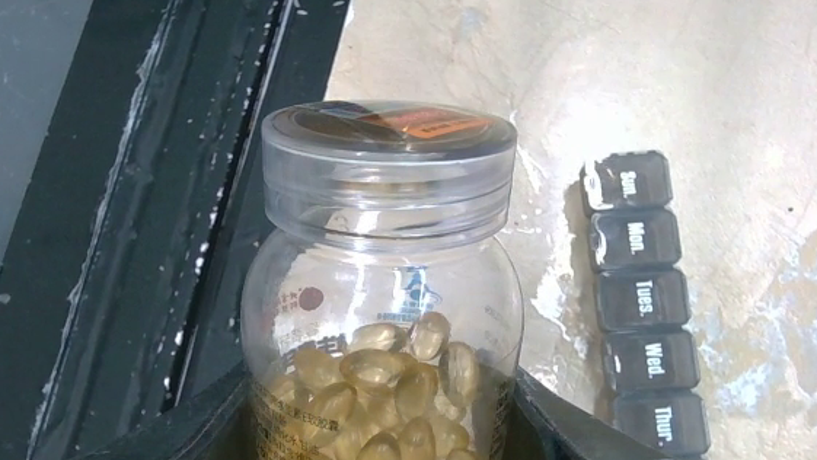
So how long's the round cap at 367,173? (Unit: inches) Approx. 1.6 in
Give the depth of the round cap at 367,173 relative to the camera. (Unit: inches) Approx. 3.2 in
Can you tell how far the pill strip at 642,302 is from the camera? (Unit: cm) Approx. 26.1 cm
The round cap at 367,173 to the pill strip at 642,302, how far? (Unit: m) Approx. 0.217 m
